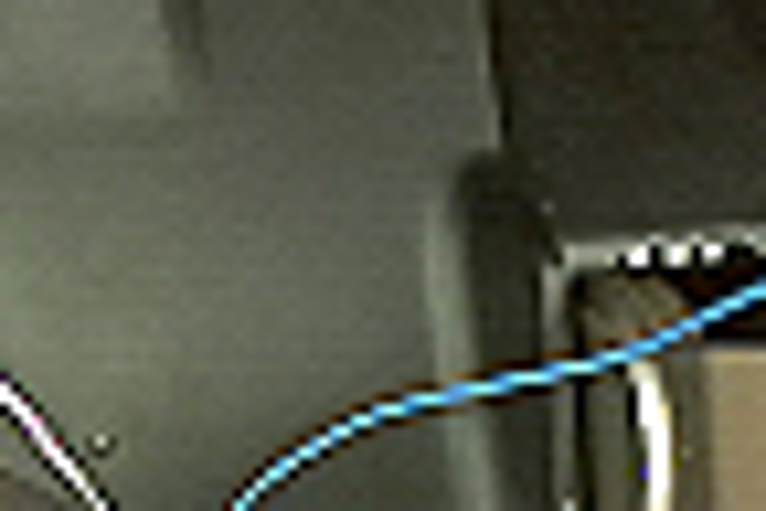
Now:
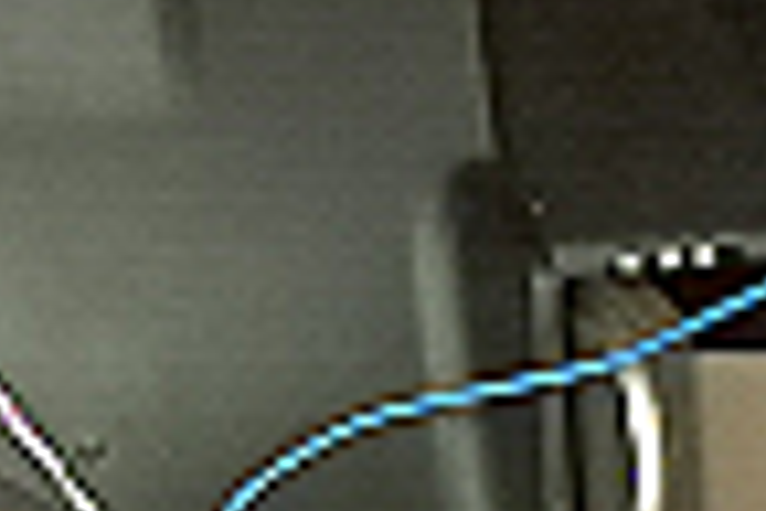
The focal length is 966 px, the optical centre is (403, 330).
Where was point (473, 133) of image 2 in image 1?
[482, 130]
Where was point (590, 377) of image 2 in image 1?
[601, 371]
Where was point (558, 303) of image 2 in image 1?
[568, 298]
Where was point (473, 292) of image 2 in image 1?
[483, 287]
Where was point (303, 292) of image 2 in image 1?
[313, 288]
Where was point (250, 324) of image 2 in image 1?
[260, 320]
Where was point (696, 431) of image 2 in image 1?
[707, 424]
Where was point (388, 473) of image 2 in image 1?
[402, 466]
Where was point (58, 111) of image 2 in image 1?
[68, 109]
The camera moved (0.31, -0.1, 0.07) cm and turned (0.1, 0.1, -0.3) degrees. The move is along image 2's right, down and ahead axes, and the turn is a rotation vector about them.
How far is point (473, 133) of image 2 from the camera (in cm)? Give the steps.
Same point in image 1: (482, 130)
Lens distortion: small
With the camera's turn undone = (482, 130) rotated by (-0.1, -0.1, 0.3) degrees = (481, 132)
Parallax in x = 481 - 473 = 8 px, too small to triangulate
Depth: about 41.3 cm
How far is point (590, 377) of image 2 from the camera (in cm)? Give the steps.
Same point in image 1: (601, 371)
Lens distortion: small
With the camera's turn undone = (601, 371) rotated by (-0.1, -0.1, 0.3) degrees = (599, 374)
Parallax in x = 599 - 590 = 9 px, too small to triangulate
Depth: about 34.4 cm
